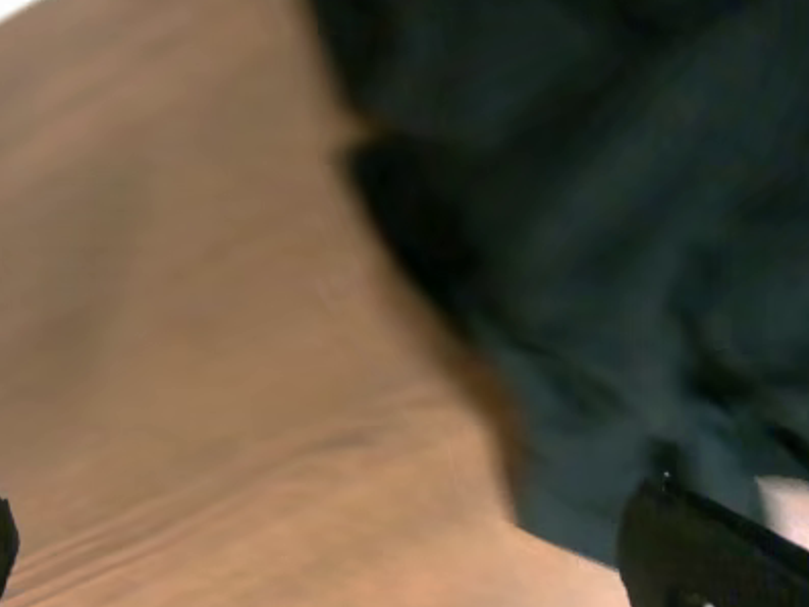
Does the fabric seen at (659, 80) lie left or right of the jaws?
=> right
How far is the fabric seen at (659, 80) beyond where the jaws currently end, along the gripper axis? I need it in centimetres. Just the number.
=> 20.3
